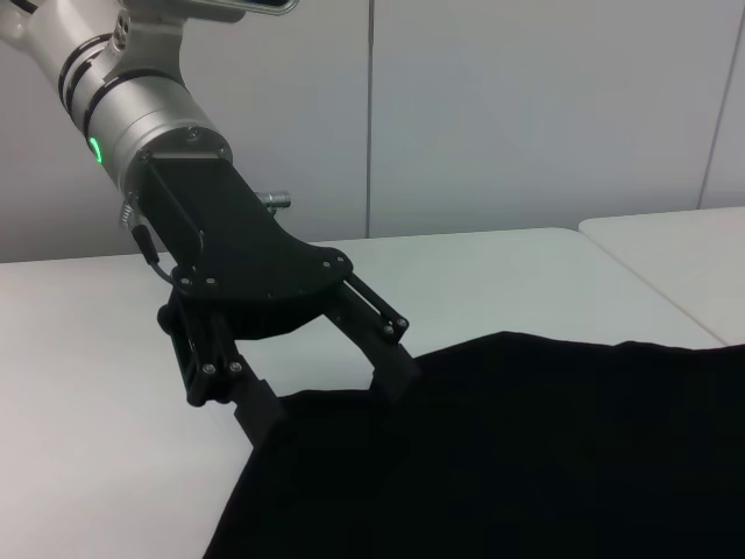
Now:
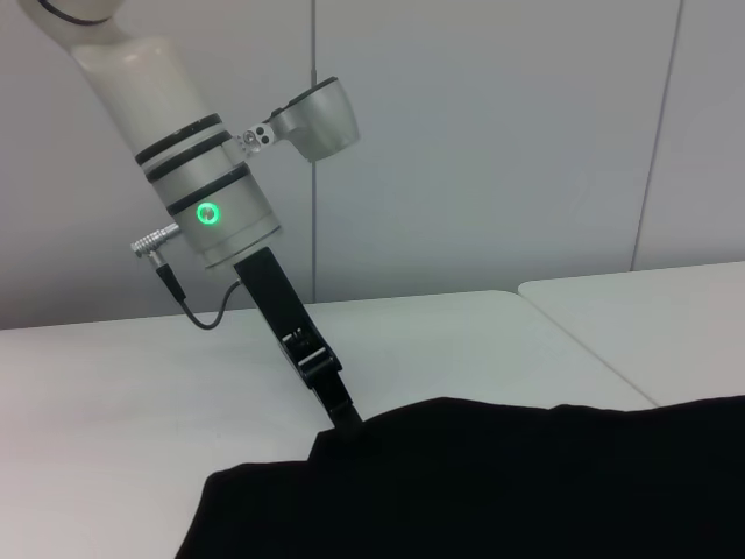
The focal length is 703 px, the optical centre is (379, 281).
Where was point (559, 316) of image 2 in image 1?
[622, 254]
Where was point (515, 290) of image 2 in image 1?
[575, 227]
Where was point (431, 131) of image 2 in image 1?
[491, 60]
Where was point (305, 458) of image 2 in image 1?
[366, 388]
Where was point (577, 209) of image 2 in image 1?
[643, 143]
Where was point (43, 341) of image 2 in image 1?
[105, 273]
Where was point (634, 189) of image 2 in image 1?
[705, 122]
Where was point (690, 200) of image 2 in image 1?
out of view
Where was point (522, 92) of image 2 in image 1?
[589, 17]
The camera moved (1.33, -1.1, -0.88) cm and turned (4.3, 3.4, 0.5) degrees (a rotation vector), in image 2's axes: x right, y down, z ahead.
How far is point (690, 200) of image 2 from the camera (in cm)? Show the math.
Match in image 1: out of view, so can't triangulate
Estimated depth: about 84.1 cm
